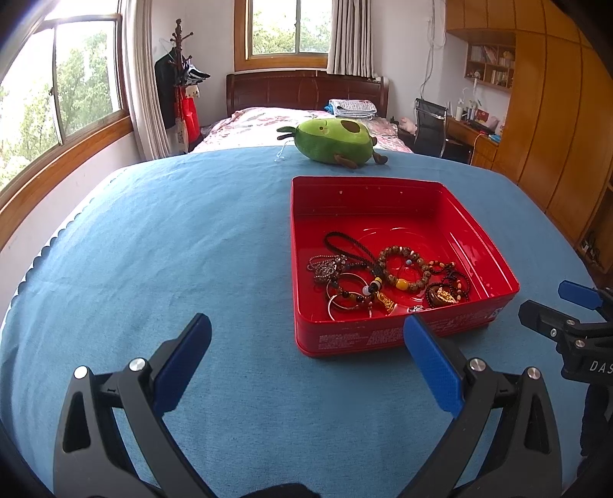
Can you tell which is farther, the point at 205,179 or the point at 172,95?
the point at 172,95

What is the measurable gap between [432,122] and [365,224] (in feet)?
6.726

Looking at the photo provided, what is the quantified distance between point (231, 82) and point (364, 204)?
2.535 metres

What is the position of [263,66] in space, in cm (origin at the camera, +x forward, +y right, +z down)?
(192.4, -48.5, -199.5)

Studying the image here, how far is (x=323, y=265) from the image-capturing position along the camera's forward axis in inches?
10.65

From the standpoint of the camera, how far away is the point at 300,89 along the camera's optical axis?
2.069 meters

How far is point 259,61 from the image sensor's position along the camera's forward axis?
74.19 inches

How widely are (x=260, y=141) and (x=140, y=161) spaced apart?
99.3 cm

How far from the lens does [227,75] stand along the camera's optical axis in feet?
6.281

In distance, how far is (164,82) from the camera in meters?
1.317

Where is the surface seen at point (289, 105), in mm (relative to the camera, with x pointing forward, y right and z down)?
(2172, -208, -1573)

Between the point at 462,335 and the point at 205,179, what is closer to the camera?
the point at 462,335

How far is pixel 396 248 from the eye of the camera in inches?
11.70

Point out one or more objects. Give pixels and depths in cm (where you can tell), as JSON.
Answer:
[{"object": "red tin tray", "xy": [382, 199], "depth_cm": 34.4}, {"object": "green avocado plush toy", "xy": [333, 142], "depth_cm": 45.4}, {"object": "black cord", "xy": [345, 244]}]

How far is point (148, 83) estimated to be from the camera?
1.103 m

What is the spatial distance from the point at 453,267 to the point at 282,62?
8.724 ft

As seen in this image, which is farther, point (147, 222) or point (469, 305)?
point (147, 222)

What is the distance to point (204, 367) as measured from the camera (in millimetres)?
186
